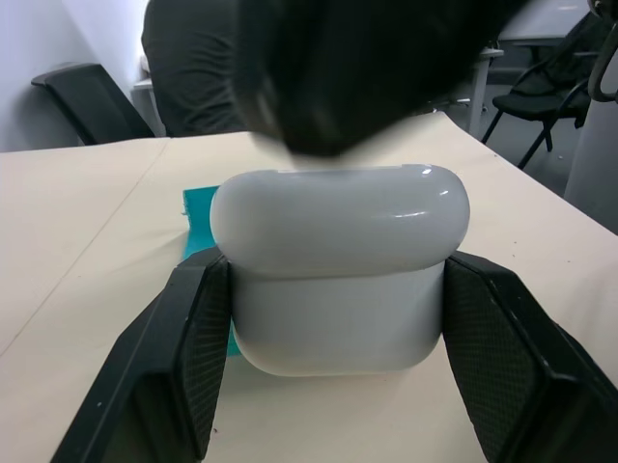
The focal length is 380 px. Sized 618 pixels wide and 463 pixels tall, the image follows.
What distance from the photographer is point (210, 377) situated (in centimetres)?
7.2

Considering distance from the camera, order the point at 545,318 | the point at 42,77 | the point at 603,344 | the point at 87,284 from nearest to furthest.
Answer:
the point at 545,318 → the point at 603,344 → the point at 87,284 → the point at 42,77

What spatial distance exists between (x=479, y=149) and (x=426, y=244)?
47.6 cm

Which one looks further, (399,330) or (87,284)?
(87,284)

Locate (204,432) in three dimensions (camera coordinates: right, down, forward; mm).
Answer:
(-18, 36, 69)

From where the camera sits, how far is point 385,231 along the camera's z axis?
0.076 m

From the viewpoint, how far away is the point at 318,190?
78 mm

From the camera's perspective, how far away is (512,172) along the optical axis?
43.5 cm

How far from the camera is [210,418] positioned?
7.2cm

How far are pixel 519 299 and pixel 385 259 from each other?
1.01 inches

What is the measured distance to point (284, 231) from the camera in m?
0.076

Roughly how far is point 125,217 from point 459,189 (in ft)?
1.307

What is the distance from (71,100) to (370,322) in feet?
3.509

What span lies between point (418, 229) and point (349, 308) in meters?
0.023

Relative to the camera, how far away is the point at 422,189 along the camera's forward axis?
0.256 feet

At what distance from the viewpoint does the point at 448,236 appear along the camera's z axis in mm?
78

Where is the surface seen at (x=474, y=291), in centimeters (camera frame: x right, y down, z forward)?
(3.5, 1.2, 7.6)

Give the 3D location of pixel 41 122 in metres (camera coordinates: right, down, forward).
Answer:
(-0.624, -0.268, 0.896)

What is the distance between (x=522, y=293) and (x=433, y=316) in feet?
0.071

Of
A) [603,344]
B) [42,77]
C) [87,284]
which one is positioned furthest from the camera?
[42,77]

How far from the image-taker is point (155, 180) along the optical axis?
0.494 m

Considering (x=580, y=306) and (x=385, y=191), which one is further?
(x=580, y=306)

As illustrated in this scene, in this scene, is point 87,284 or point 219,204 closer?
point 219,204
